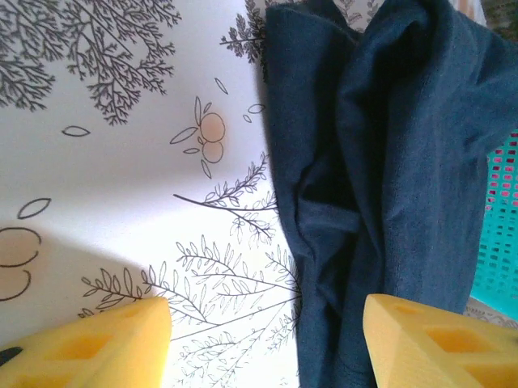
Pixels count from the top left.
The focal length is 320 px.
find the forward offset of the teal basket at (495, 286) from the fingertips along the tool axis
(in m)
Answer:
0.244 metres.
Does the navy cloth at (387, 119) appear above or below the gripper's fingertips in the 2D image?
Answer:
Above.
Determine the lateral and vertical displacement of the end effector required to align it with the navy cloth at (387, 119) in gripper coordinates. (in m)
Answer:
Right by 0.044 metres, up by 0.047 metres.
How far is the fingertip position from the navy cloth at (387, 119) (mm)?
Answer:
79 millimetres.
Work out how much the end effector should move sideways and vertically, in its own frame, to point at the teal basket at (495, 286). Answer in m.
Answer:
Right by 0.301 metres, down by 0.213 metres.
